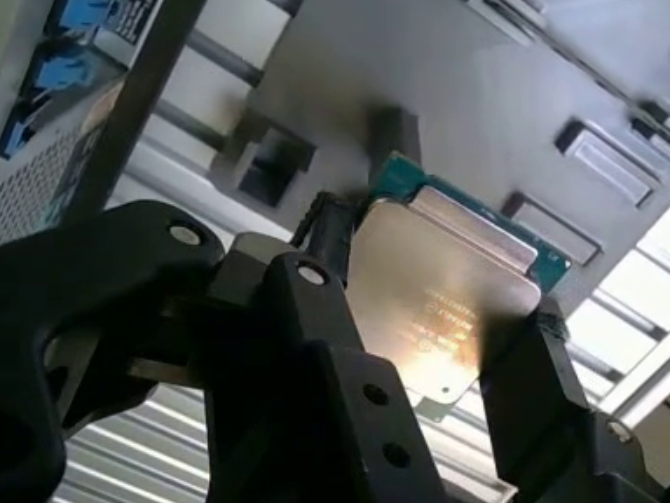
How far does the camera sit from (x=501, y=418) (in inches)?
5.36

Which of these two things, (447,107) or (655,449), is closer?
(447,107)

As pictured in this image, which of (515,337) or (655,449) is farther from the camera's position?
(655,449)

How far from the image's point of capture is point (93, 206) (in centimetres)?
37.2

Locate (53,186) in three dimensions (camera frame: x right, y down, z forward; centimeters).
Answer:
(-12.1, -2.8, 31.5)

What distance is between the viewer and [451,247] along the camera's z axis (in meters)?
0.133

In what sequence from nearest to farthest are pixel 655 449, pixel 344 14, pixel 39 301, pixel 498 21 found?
1. pixel 39 301
2. pixel 498 21
3. pixel 344 14
4. pixel 655 449

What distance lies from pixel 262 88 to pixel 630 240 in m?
0.214

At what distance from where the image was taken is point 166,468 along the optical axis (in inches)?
18.98

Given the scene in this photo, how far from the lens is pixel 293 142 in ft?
1.172

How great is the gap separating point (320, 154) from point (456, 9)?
0.097m

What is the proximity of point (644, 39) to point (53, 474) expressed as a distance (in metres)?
0.338

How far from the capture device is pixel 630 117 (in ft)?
1.124

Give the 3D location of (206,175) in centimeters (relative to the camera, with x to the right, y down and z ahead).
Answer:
(-6.7, -4.0, 38.0)

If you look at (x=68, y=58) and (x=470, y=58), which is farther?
(x=470, y=58)

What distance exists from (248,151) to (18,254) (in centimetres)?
24.3

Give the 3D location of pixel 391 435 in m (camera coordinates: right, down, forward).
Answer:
(0.007, 0.021, 0.078)

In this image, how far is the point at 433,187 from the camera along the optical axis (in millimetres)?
135

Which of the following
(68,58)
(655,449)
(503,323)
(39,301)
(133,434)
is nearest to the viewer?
(39,301)

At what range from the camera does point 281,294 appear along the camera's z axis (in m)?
0.100

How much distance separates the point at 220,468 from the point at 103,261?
3.2cm

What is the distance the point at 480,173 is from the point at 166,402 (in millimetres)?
249

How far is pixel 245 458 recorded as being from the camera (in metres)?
0.091
